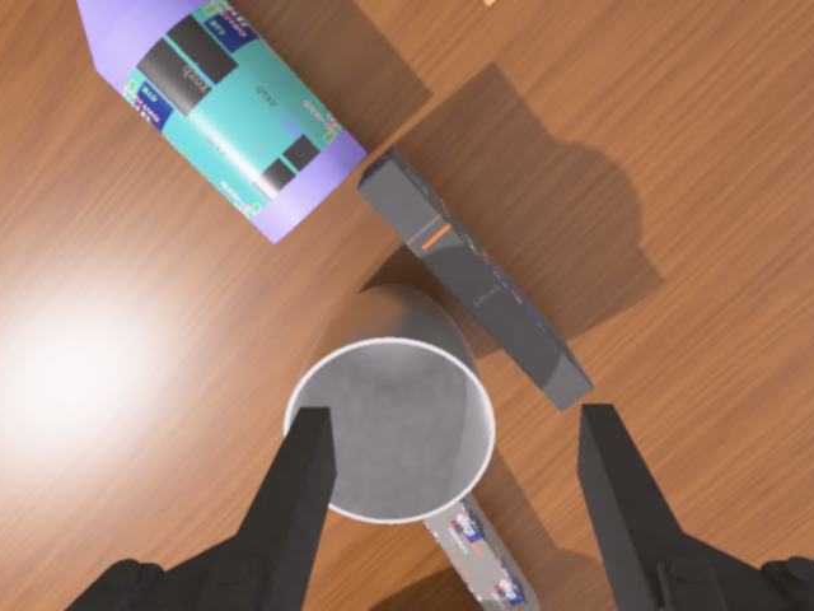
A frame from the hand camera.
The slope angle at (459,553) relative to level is 0 deg.
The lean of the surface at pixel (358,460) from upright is 3 deg.
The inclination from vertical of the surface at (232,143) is 82 deg.
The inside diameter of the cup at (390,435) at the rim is 3.3 in.
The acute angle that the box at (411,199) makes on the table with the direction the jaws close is 50 deg.
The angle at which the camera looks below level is 71 deg.
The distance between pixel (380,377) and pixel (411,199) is 5.2 in.
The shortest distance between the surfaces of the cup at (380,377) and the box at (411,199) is 0.4 in.
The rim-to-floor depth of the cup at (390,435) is 4.3 in.
